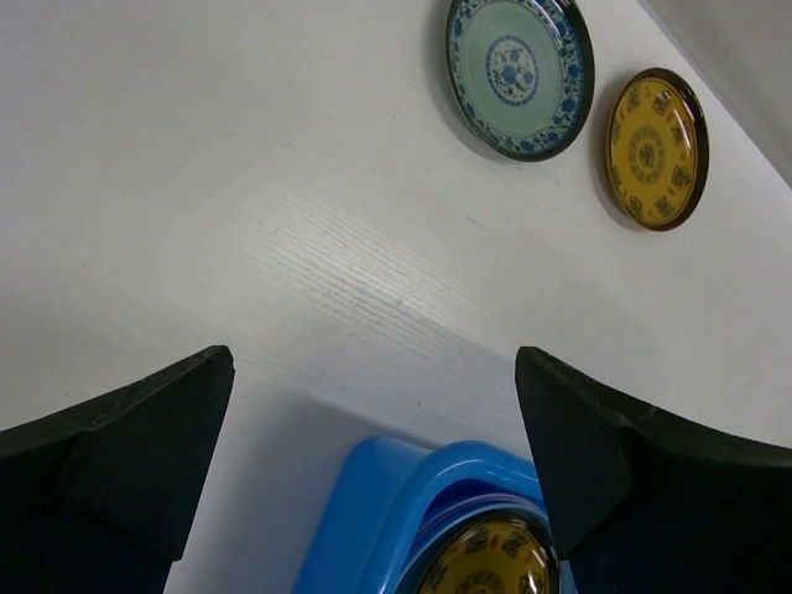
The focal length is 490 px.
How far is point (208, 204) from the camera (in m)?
0.288
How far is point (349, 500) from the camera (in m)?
0.308
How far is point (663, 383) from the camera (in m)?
0.511
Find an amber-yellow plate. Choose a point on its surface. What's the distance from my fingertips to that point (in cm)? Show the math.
Where the fingertips would meet: at (380, 356), depth ~ 14.9 cm
Amber-yellow plate: at (658, 145), depth ~ 47.2 cm
Forward = object depth - fingertip depth = 47.2 - 14.9 = 32.3 cm
Right of the fingertips ~ 26.2 cm
Down from the fingertips ~ -17.2 cm
Total distance = sqrt(forward**2 + right**2 + down**2) = sqrt(32.3**2 + 26.2**2 + (-17.2)**2) = 45.0 cm
